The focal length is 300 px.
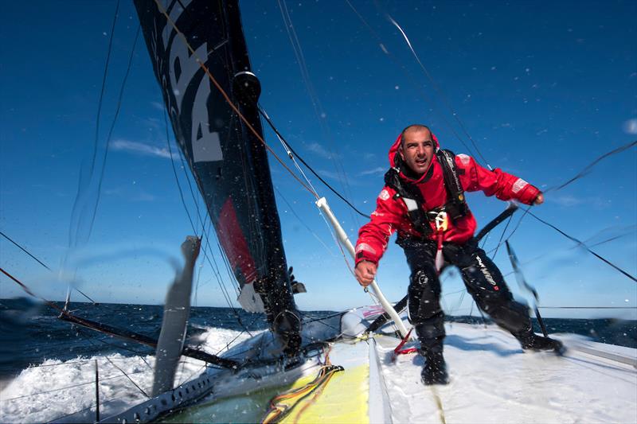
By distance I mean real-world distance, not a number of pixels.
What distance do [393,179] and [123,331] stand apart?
2.61m

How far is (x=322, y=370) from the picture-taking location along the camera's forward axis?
234 centimetres

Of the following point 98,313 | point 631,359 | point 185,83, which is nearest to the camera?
point 631,359

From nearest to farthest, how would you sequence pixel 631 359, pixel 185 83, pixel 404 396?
pixel 404 396, pixel 631 359, pixel 185 83

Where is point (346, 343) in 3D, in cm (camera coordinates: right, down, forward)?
(34, 160, 371)

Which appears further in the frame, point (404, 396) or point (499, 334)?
point (499, 334)

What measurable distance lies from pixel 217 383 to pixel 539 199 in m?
2.86

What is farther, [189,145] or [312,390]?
[189,145]

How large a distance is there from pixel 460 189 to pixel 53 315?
24.1m

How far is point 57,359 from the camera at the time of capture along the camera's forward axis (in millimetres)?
7500

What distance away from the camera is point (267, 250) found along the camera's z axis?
10.8 feet

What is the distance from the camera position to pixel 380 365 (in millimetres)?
2148

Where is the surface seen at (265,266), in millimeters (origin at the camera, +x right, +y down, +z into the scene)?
(-575, 596, 3309)

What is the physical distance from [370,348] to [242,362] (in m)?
1.37

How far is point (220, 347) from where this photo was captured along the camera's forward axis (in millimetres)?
8758

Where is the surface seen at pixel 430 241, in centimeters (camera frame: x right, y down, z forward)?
(81, 21, 221)

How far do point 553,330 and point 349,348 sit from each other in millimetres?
18853

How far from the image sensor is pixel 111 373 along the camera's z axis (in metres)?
5.85

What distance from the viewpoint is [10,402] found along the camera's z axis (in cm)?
464

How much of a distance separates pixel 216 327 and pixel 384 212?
13.8 meters

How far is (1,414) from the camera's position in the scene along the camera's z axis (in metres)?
3.95

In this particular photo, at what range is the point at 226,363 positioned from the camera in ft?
9.75

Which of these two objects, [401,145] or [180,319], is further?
[180,319]
